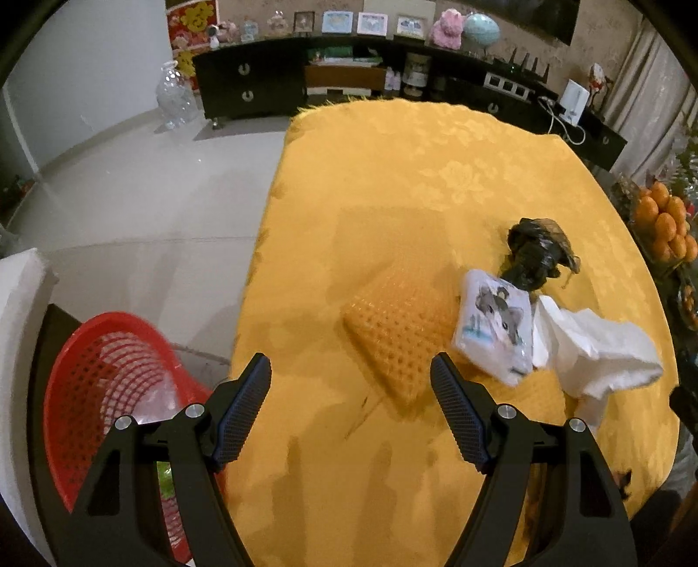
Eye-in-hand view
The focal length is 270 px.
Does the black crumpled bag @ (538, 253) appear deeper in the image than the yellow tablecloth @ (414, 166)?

no

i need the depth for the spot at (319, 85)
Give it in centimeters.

About 94cm from the camera.

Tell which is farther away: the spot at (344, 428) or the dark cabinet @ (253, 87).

It's the dark cabinet @ (253, 87).

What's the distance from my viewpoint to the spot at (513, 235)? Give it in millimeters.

Its depth is about 203mm.

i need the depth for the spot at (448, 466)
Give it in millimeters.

I'd say 129mm.

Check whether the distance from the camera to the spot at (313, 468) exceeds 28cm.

no

